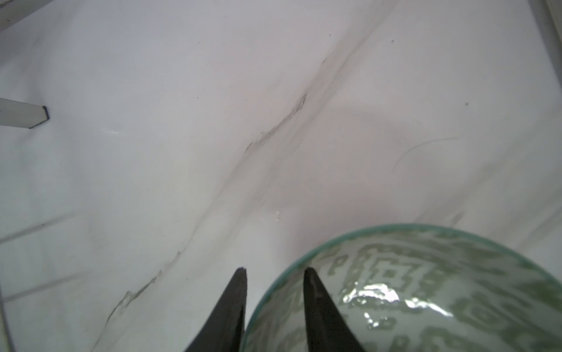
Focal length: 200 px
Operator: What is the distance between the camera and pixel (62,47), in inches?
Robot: 6
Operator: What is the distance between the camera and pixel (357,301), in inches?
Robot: 5
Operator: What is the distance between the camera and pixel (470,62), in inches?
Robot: 4
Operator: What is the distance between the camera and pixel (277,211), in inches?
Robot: 5
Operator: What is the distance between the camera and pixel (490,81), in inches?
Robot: 4
